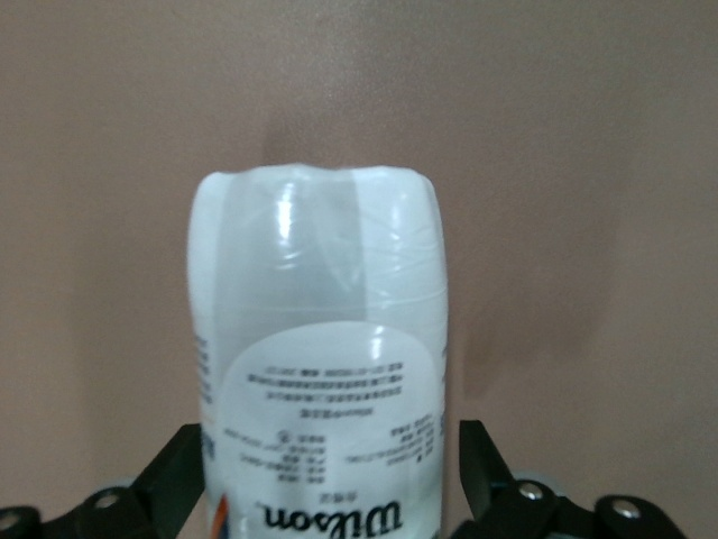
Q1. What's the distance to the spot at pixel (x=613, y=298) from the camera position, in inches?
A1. Approximately 6.5 inches.

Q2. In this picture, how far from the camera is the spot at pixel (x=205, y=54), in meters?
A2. Approximately 0.162 meters.

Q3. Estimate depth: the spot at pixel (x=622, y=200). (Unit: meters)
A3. Approximately 0.160 meters.

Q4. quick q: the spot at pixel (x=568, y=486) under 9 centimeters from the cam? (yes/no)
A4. No.

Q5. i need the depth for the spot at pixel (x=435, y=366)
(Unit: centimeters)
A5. Approximately 12.0 centimeters.

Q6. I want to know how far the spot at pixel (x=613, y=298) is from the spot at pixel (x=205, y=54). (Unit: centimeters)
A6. Approximately 18.0 centimeters.

